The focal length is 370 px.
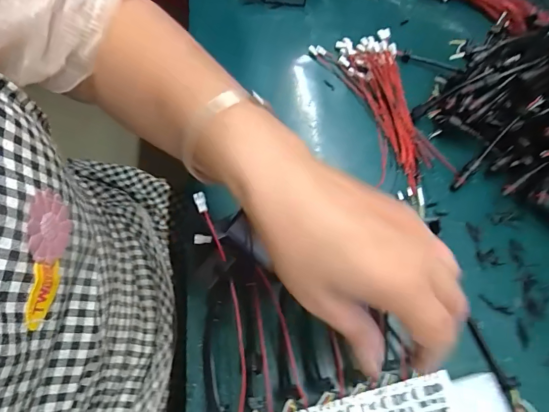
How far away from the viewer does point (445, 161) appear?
36.1 cm

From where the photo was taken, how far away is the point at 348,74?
0.405 metres

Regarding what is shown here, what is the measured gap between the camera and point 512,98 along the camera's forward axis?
35.1 cm

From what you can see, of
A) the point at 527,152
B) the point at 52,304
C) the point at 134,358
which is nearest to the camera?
the point at 52,304

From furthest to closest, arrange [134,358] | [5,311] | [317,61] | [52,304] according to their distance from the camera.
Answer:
[317,61] > [134,358] > [52,304] > [5,311]

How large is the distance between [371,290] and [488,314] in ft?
0.602

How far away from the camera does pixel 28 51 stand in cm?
21.9

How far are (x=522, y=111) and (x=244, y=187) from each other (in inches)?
11.29

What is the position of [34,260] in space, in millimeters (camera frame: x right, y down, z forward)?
(-123, 28, 187)

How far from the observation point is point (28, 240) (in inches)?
7.22

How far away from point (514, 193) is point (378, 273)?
244 millimetres

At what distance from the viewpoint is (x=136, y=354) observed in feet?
0.985

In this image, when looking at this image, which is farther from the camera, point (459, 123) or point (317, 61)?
point (317, 61)

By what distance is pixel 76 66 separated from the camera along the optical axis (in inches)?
9.89

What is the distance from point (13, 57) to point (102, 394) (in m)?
0.249

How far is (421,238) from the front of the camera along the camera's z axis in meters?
0.183

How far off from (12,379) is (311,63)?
1.229ft

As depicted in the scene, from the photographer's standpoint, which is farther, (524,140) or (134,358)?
(524,140)

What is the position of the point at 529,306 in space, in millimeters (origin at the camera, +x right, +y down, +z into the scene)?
(208, 82, 298)

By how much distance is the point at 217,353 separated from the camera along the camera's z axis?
274 millimetres

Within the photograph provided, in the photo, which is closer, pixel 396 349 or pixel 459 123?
pixel 396 349

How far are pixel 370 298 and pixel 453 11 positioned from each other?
46.3 cm

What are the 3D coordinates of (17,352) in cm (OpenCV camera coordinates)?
(-12.4, 7.1, 17.7)
